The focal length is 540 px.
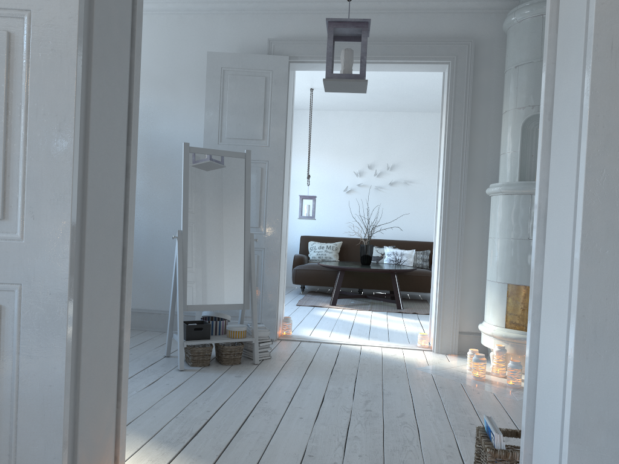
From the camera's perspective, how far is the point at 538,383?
154cm

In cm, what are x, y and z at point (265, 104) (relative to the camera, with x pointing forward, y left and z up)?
(438, 36, 113)

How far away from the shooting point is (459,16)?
4.28m

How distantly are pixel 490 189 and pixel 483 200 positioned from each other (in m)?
0.37

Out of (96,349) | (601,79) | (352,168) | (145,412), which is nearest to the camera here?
(601,79)

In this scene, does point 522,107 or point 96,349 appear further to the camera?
point 522,107

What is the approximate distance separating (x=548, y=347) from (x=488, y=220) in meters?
2.96

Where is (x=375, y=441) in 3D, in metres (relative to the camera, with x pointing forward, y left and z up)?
(2.43, -0.30, -0.91)

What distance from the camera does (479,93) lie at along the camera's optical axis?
427 cm

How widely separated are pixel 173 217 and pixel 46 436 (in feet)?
10.8

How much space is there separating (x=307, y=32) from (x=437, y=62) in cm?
109

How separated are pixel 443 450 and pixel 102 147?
1876mm

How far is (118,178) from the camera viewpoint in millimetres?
1664

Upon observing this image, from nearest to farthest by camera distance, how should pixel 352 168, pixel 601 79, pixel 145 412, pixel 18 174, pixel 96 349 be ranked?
pixel 601 79
pixel 18 174
pixel 96 349
pixel 145 412
pixel 352 168

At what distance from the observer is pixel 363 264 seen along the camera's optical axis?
23.1 feet

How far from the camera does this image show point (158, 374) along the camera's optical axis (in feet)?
10.9

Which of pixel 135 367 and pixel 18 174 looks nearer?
pixel 18 174

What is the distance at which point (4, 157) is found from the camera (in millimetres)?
1412

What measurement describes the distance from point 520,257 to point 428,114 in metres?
4.96

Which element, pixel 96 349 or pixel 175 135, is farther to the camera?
pixel 175 135

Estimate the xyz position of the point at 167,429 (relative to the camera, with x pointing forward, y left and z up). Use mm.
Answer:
(2455, 652, -862)

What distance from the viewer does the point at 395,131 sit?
8.27 metres

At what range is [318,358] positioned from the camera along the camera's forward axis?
393 cm
